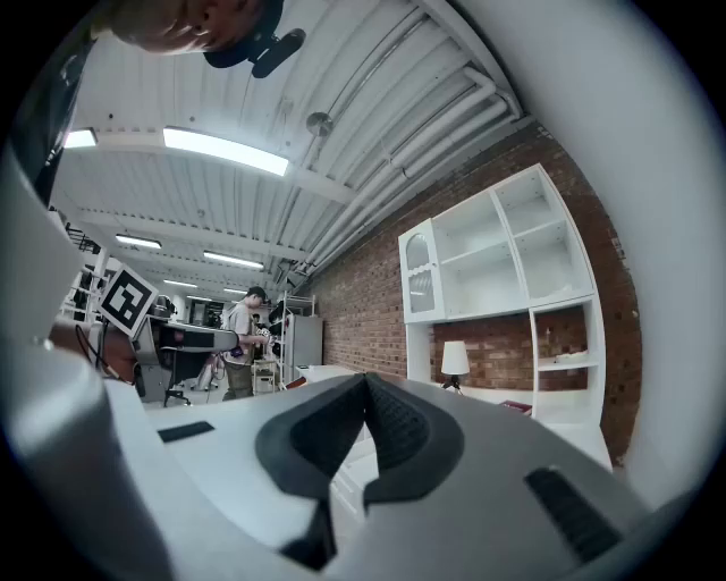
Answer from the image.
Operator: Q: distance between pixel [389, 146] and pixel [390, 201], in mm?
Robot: 565 mm.
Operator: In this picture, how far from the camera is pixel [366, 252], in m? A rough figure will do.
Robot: 2.24 m.
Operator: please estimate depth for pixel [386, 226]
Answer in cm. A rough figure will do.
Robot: 198 cm.
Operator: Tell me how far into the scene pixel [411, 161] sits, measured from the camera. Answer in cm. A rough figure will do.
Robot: 137 cm.
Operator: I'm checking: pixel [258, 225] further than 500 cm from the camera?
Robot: No.
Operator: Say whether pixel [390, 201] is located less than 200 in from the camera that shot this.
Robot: Yes.
